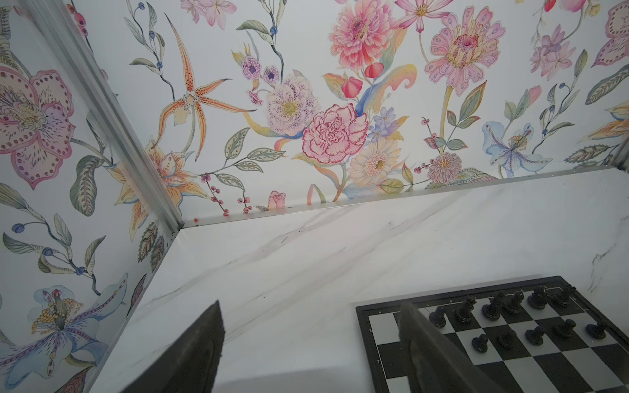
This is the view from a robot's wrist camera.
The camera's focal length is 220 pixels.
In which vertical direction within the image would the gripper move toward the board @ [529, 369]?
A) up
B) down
B
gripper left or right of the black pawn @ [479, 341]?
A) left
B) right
A
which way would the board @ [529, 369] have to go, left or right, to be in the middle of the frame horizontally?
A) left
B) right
A
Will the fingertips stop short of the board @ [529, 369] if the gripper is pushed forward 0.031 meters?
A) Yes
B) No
A
